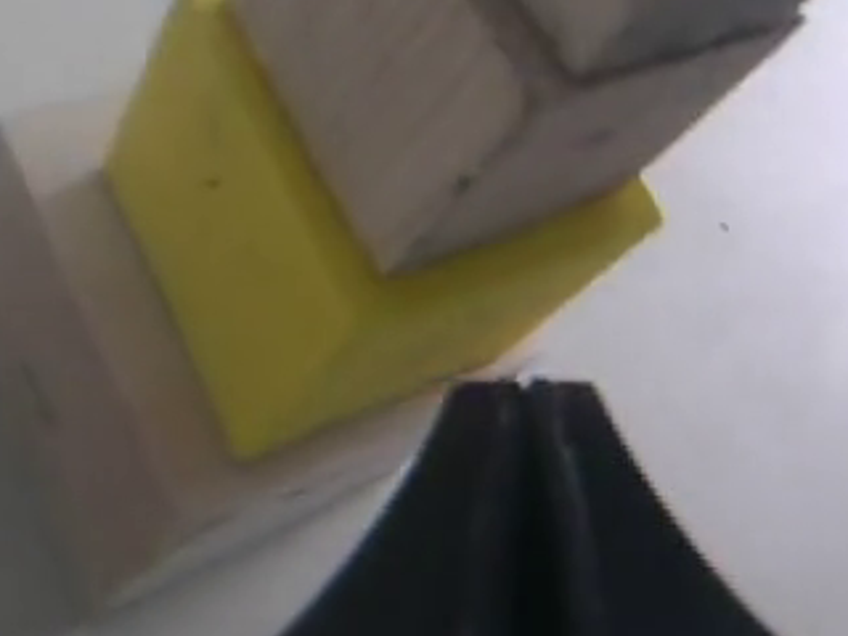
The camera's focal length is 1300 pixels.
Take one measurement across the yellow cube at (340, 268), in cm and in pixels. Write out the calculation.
Actual size ~ 7.6 cm
Opposite edges: (110, 153), (503, 350)
Apparent size = sqrt((503 - 110)**2 + (350 - 153)**2) = 440 px
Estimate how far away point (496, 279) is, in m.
0.19
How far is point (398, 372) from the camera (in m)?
0.21
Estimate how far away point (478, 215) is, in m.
0.17
